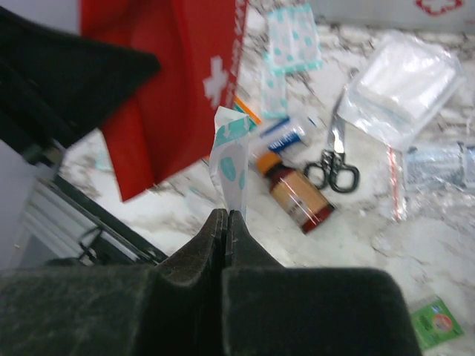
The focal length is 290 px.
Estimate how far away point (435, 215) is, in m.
0.295
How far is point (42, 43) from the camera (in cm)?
15.3
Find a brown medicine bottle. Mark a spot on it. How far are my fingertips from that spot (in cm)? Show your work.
Where the fingertips would meet: at (228, 218), depth ≈ 14.9 cm
Brown medicine bottle: at (295, 194), depth ≈ 31.1 cm
Forward = object depth - fingertip depth = 31.1 - 14.9 = 16.2 cm
Right of the fingertips ≈ 6.5 cm
Down from the fingertips ≈ -0.4 cm
Distance = √(forward² + right² + down²) = √(16.2² + 6.5² + (-0.4)²) = 17.5 cm
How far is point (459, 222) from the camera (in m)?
0.287
